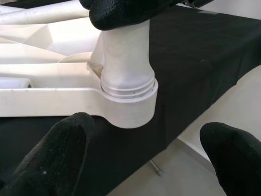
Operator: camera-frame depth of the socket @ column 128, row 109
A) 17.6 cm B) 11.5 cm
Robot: A
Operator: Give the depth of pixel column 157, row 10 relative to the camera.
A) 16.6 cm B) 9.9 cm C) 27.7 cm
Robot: B
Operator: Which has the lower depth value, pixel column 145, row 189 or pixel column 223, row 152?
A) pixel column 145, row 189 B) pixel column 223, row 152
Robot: B
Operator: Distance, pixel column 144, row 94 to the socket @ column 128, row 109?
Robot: 2.2 cm
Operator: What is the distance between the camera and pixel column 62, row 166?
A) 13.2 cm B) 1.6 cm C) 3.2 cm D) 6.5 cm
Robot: D
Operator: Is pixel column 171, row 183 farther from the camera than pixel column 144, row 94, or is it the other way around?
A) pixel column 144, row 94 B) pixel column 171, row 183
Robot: B
